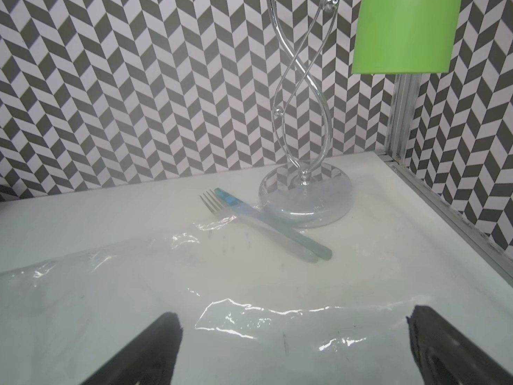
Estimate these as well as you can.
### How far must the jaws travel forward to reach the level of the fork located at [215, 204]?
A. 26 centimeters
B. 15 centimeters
A

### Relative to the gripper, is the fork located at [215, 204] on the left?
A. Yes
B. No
A

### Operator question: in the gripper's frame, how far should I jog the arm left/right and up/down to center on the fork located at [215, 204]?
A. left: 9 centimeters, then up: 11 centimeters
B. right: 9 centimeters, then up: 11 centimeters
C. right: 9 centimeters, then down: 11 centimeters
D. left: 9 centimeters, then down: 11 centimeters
D

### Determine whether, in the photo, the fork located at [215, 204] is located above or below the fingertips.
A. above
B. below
A

